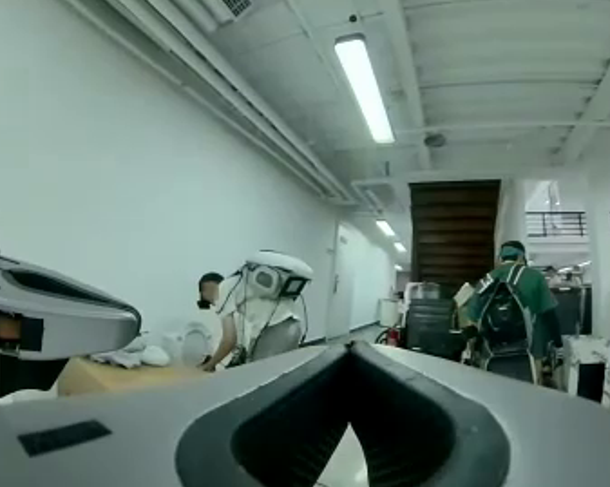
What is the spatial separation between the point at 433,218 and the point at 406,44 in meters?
3.01

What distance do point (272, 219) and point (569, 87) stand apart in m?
3.20

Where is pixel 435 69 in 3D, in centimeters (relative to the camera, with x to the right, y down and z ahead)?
(99.2, -135.6, 172.1)

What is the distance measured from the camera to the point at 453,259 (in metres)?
4.11

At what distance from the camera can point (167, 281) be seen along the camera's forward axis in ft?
6.52

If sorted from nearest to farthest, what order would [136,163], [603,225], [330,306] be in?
[136,163], [603,225], [330,306]

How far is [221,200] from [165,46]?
1.33m

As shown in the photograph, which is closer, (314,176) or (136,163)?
(136,163)

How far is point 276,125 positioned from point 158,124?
98.7cm

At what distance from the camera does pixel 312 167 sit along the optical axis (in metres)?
3.12

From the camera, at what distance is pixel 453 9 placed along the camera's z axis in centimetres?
118.1

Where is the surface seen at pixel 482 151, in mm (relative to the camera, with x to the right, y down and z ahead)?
(2047, -1051, 2646)

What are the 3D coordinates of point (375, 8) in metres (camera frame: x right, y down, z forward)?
(0.403, -1.490, 1.326)

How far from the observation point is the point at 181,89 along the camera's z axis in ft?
6.36

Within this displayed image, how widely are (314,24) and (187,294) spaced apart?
2.21 meters

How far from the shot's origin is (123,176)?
165.2 cm

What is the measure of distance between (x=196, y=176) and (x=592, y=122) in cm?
341.7

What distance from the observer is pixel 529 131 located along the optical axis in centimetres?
211.2

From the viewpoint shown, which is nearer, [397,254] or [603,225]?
[603,225]

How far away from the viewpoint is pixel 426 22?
1.33m

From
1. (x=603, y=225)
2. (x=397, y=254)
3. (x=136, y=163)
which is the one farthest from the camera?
(x=397, y=254)

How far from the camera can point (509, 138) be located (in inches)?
91.36

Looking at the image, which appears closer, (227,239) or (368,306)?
(227,239)
